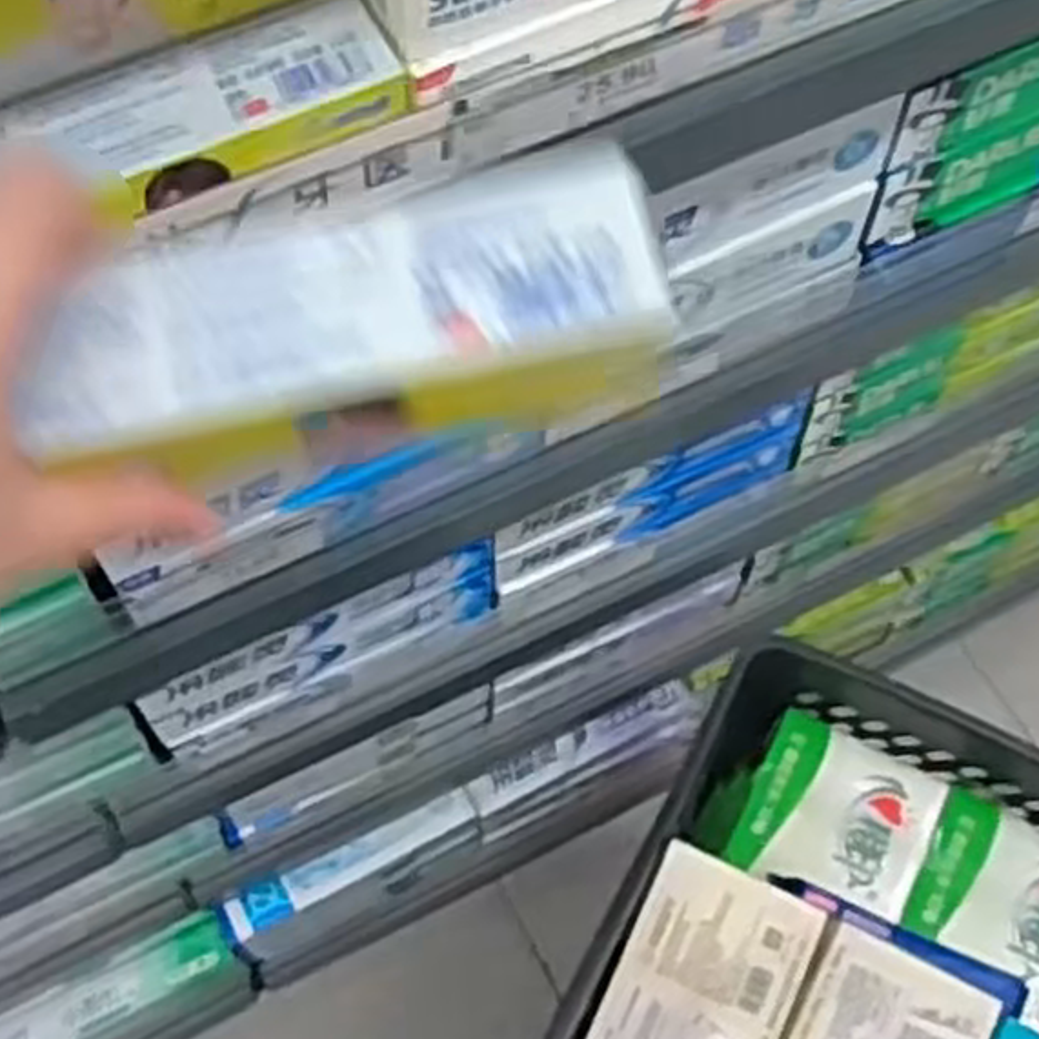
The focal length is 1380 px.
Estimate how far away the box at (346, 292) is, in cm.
34.1
